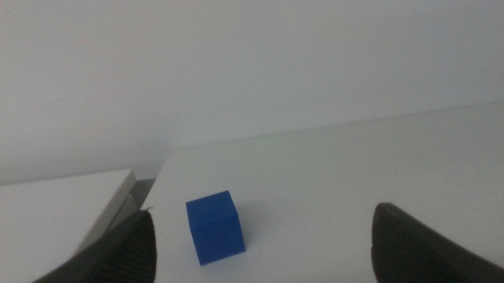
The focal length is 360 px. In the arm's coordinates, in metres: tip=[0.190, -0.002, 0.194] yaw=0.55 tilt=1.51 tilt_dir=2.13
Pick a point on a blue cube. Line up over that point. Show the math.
Blue cube: at (214, 226)
Going straight down, the gripper lands: below the picture
Gap right in the picture ≈ -0.064 m
Gap up in the picture ≈ 0.194 m
Picture right, in the arm's axes = (cos(yaw), sin(yaw)) = (cos(0.55), sin(0.55)) = (0.853, 0.523)
Picture up, in the arm's axes = (-sin(yaw), cos(yaw)) = (-0.523, 0.853)
Move = gap right × picture right + gap up × picture up = -0.064 × (0.853, 0.523) + 0.194 × (-0.523, 0.853) = (-0.156, 0.132) m
Target = tip + move = (0.190, -0.002) + (-0.156, 0.132) = (0.034, 0.130) m
Length of the move = √((-0.156)² + 0.132²) = 0.204 m
Already lined up (within 0.02 m)? 0.204 ≥ 0.02, so no
